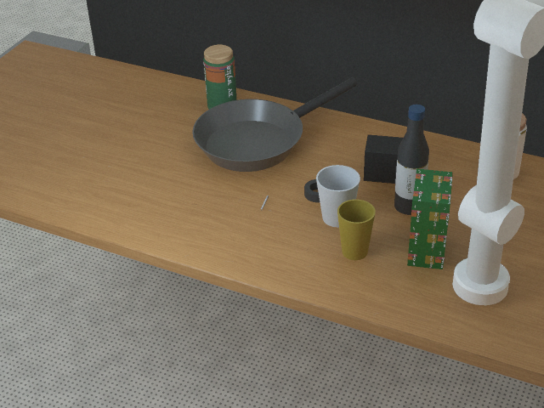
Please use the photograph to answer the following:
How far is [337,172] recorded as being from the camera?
1825 mm

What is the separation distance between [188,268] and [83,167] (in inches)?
16.04

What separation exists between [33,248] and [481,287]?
1.989 meters

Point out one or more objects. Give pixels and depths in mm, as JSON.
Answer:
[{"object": "bottle", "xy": [410, 159], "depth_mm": 1764}]

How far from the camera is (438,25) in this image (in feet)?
7.365

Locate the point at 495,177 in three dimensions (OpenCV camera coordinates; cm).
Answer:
(35.8, -4.3, 148.7)

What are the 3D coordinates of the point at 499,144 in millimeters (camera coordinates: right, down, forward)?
(352, -93, 1444)

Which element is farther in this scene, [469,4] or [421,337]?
[469,4]

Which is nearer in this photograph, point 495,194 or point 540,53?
point 495,194

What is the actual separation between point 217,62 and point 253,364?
42.21 inches

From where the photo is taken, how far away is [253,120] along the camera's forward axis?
2.121m

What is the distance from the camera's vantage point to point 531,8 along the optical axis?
50.99 inches

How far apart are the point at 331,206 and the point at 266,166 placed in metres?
0.236

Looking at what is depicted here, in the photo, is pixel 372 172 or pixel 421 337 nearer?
pixel 421 337

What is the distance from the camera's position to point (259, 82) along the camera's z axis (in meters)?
2.587

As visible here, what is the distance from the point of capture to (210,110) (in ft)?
6.846

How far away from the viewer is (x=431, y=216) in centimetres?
164.9

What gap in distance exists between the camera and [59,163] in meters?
2.021
